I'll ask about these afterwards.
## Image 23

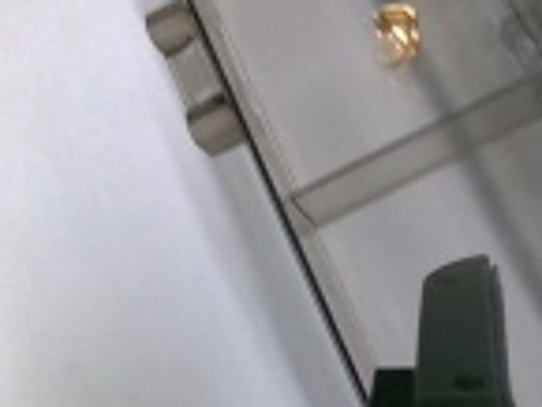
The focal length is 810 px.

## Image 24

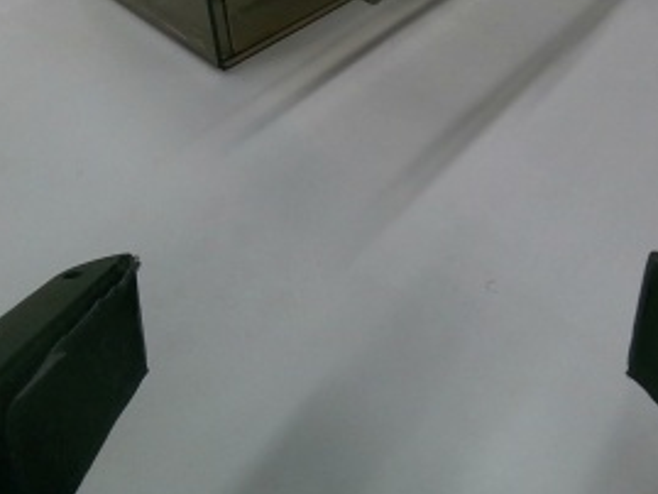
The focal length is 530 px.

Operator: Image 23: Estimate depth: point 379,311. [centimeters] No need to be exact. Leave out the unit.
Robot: 23
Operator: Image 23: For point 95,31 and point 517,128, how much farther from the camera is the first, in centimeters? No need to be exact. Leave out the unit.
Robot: 5
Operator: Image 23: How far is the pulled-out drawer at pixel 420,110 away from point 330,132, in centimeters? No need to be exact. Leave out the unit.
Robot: 3
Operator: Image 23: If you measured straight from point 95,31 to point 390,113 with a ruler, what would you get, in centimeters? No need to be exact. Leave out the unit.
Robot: 10
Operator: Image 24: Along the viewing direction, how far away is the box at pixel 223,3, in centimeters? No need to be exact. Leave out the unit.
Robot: 22
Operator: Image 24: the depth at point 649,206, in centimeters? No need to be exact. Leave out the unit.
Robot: 20
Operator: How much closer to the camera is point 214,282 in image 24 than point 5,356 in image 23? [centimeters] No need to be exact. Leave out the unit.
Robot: 8
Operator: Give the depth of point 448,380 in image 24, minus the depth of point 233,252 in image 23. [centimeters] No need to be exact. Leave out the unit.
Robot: -9
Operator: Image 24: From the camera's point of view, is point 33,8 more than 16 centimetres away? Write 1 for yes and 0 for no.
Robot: 1
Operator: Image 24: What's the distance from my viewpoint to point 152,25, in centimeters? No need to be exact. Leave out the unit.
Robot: 26
